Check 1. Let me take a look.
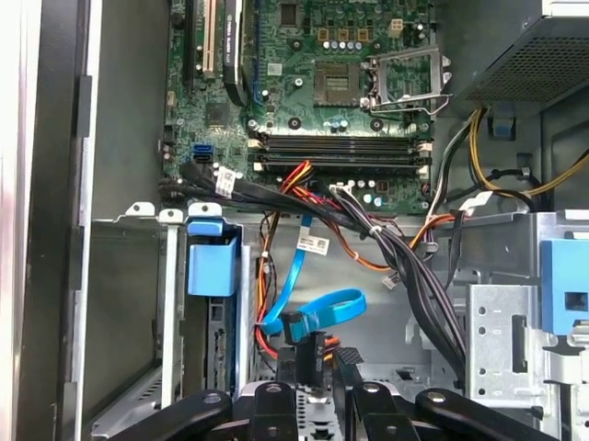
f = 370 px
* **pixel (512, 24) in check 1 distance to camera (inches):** 8.7
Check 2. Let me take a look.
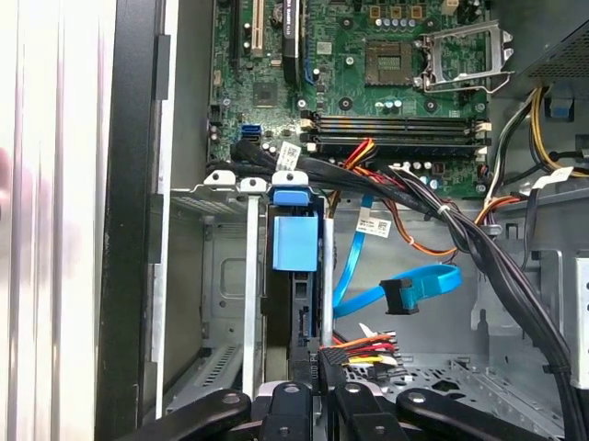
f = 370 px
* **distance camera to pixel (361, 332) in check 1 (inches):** 13.4
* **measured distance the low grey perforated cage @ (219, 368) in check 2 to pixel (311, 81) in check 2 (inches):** 9.5
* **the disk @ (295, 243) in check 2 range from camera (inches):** 6.9
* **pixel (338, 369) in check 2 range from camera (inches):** 5.5
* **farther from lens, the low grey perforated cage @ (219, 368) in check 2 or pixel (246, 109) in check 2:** pixel (246, 109) in check 2
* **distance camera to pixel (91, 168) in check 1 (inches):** 7.2
